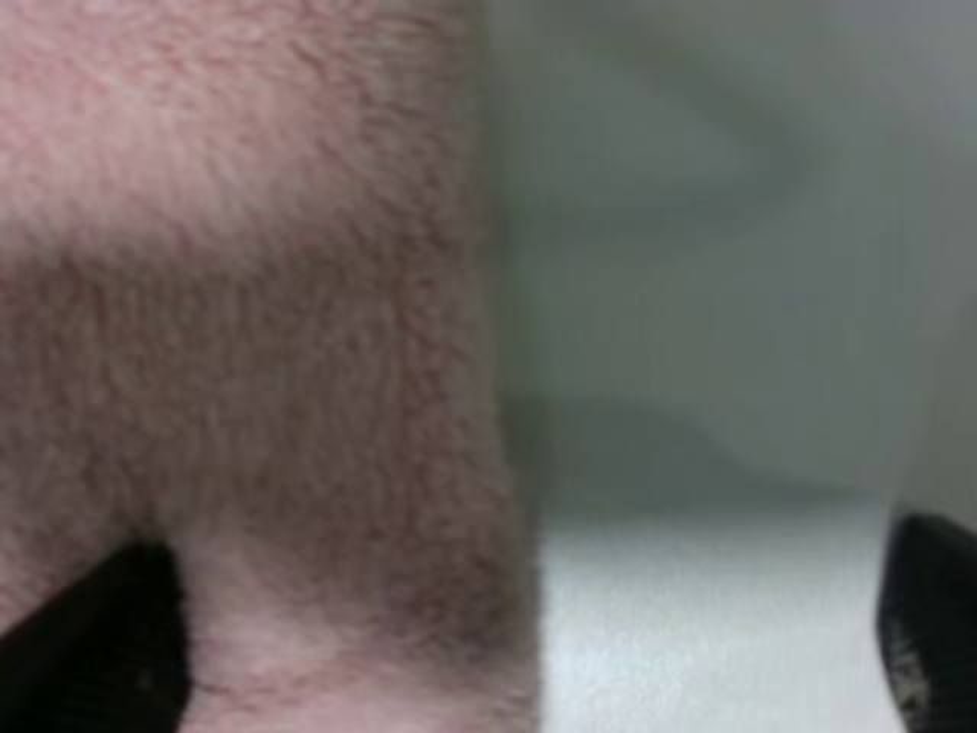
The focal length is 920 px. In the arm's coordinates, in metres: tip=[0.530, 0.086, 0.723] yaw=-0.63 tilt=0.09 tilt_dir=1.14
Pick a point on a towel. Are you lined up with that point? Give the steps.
Towel: at (246, 373)
Going straight down, the gripper lands at: (521, 598)
Offset right in the image ≈ -0.032 m
Offset up in the image ≈ 0.034 m
Image right, in the arm's axes = (cos(yaw), sin(yaw)) = (cos(-0.63), sin(-0.63)) = (0.808, -0.589)
Image up, in the arm's axes = (-sin(yaw), cos(yaw)) = (0.589, 0.808)
Move = offset right * image right + offset up * image up = -0.032 * (0.808, -0.589) + 0.034 * (0.589, 0.808) = (-0.006, 0.046) m
Goal = tip + move = (0.530, 0.086) + (-0.006, 0.046) = (0.524, 0.132) m
Distance to move = sqrt((-0.006)^2 + 0.046^2) = 0.046 m
Lined up (within 0.02 m)? 0.046 >= 0.02, so no
